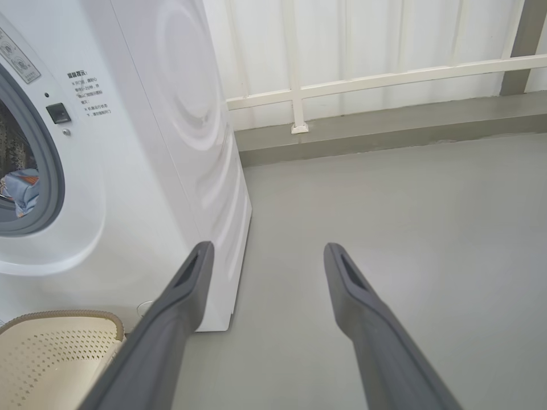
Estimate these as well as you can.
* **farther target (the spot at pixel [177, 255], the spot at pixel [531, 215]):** the spot at pixel [531, 215]
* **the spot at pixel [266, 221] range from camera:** 64 centimetres
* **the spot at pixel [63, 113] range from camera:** 24 centimetres
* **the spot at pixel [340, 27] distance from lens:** 72 centimetres
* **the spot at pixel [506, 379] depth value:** 35 centimetres
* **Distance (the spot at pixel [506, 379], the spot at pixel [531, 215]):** 35 centimetres
